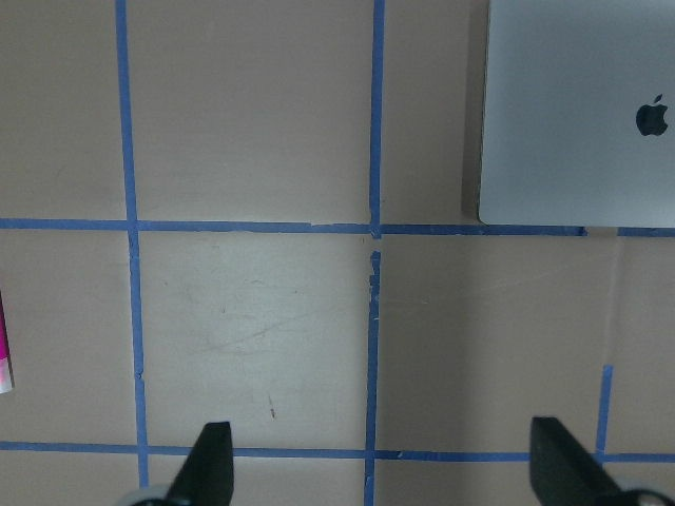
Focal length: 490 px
How far would my fingertips travel in a straight line to get to the notebook seen at x=579, y=105 in inches? Roughly is fine. Tell me briefly.
The fingertips are 16 inches from the notebook seen at x=579, y=105.
